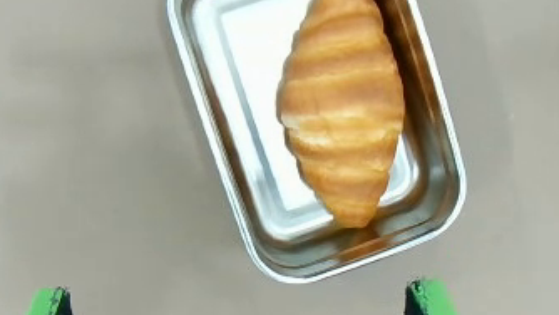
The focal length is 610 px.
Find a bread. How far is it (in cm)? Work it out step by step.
Location: (340, 91)
Edge pixels: (311, 3), (374, 213)
Span in pixels = √((374 − 311)² + (213 − 3)²) = 219 px
Physical span ≈ 12.7 cm
Depth = focal length × physical span ÷ span in pixels = 610 × 12.7 ÷ 219 = 35.4 cm
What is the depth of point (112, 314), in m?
0.38
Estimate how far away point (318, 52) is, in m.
0.33
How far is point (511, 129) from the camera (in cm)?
37.0
